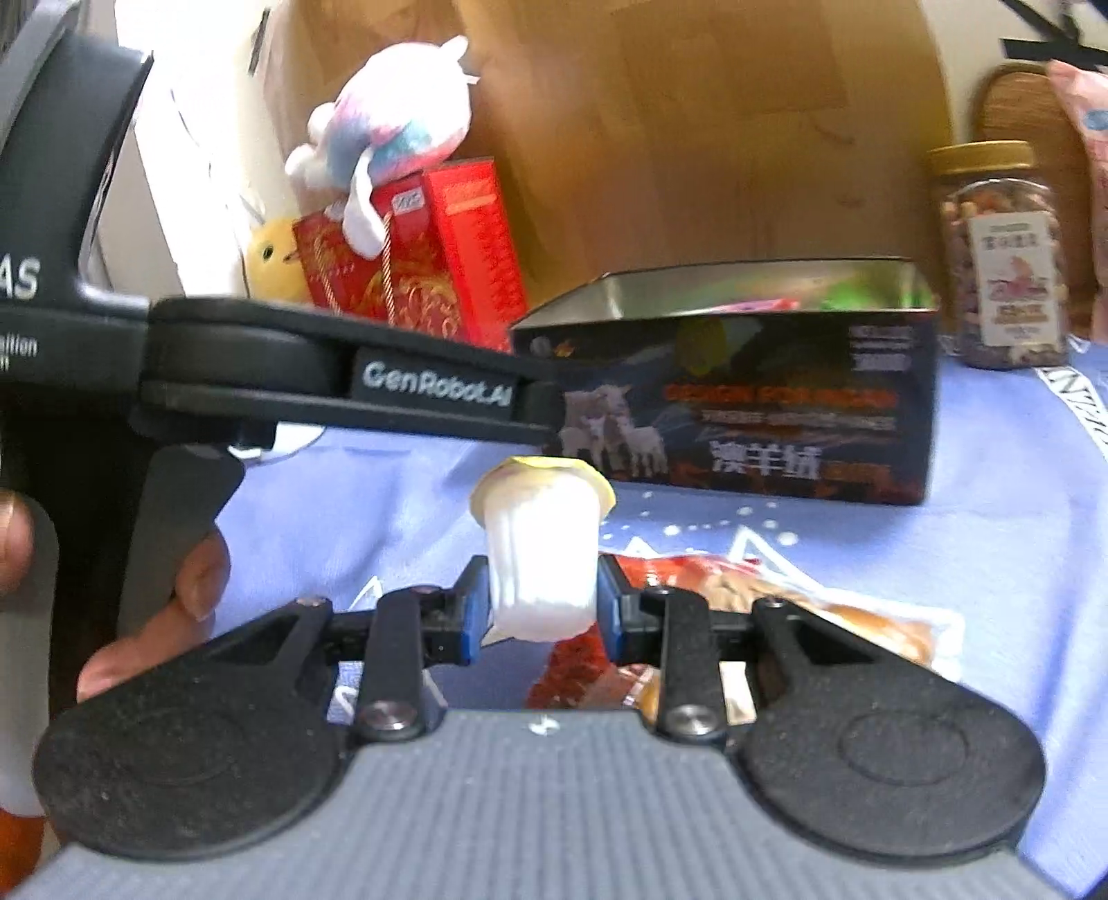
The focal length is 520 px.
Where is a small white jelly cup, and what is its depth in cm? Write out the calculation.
Location: (540, 511)
Endpoints: (528, 640), (547, 457)
Size in the image = √((547 − 528)² + (640 − 457)²) = 184 px
Actual size ≈ 5.0 cm
Distance from the camera = focal length × actual size / size in the image = 520 × 5.0 / 184 = 14.1 cm
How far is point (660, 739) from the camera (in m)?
0.054
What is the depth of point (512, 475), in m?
0.141
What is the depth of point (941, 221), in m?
0.251
